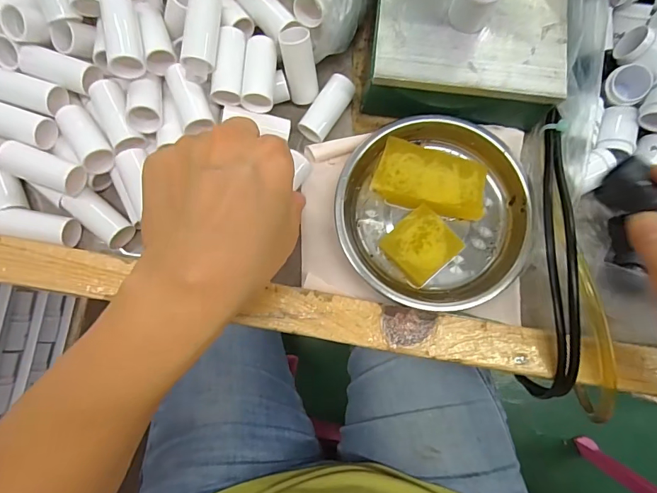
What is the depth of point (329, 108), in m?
0.28
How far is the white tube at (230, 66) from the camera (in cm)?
26.9
